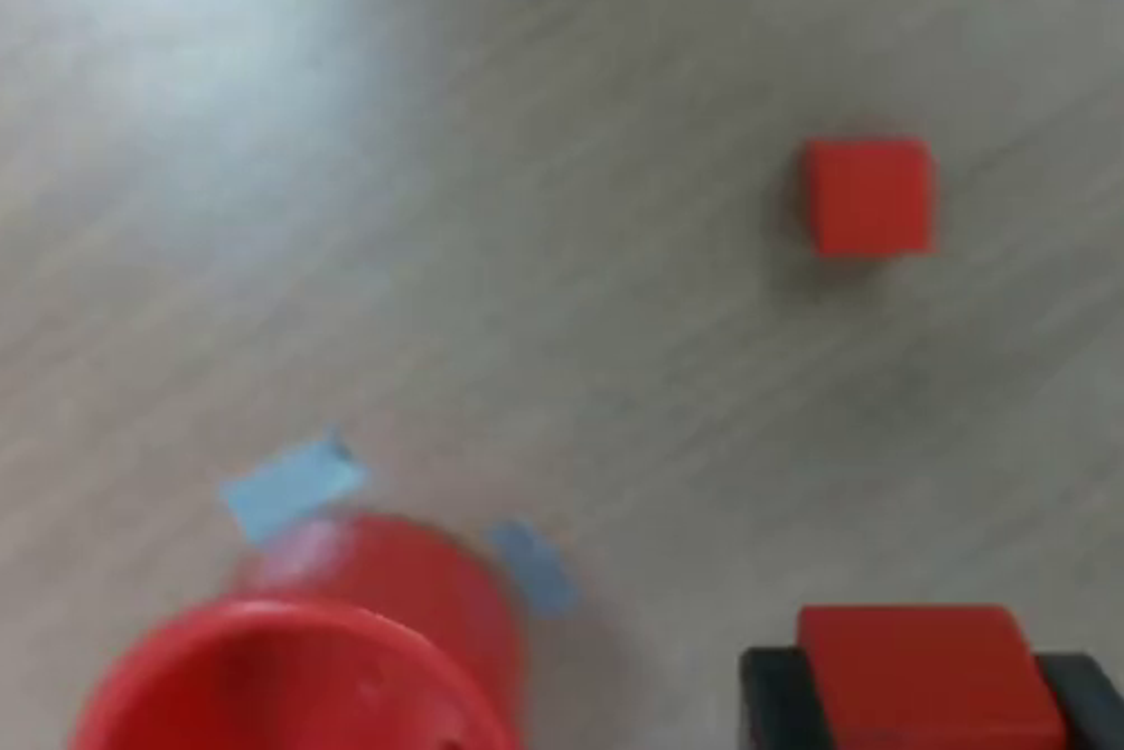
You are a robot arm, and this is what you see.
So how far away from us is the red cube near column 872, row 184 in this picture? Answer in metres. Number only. 0.306
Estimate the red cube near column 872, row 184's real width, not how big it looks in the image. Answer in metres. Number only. 0.027
